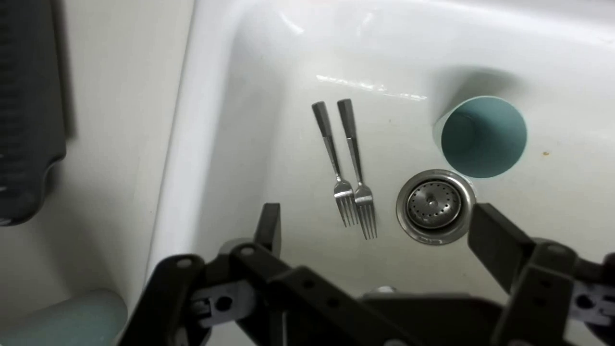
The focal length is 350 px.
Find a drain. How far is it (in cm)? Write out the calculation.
Position in the image: (434, 205)
Endpoints: (424, 242), (444, 170)
Size in pixels = sqrt((444 - 424)**2 + (242 - 170)**2) = 75 px
Actual size ~ 11.3 cm
Depth = focal length * actual size / size in pixels = 350 * 11.3 / 75 = 52.7 cm
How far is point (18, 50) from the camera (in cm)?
34.5
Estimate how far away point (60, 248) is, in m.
0.392
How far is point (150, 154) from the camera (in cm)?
36.8
